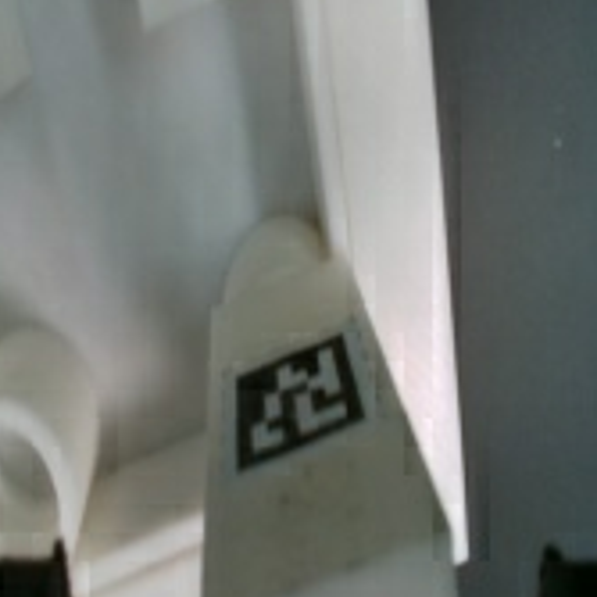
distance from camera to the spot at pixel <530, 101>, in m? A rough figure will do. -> 0.15 m.
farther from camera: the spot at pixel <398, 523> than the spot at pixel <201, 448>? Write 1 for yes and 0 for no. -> 0
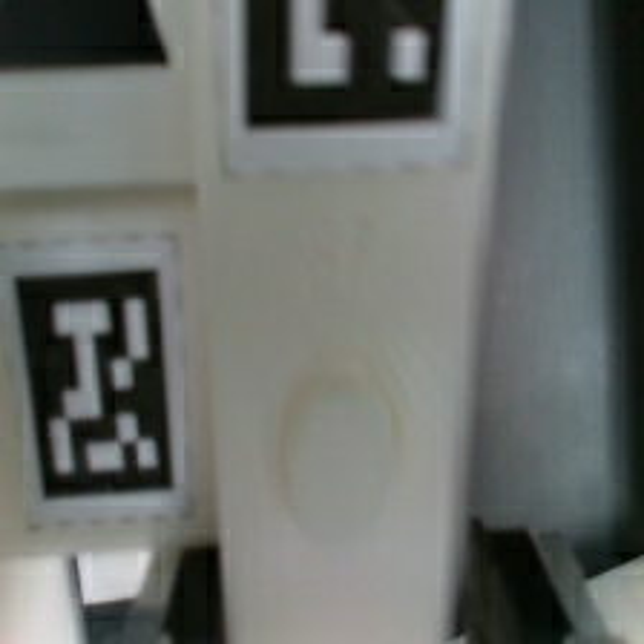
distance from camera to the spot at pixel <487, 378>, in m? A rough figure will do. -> 0.18 m.
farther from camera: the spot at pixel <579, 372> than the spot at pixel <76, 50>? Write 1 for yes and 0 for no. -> 1
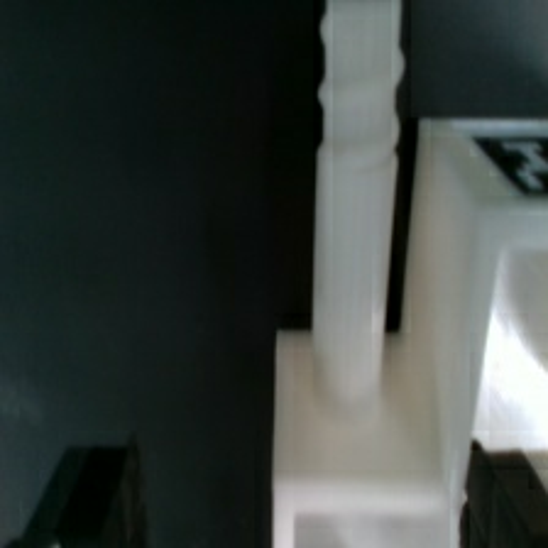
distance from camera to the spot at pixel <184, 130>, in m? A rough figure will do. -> 0.09 m.
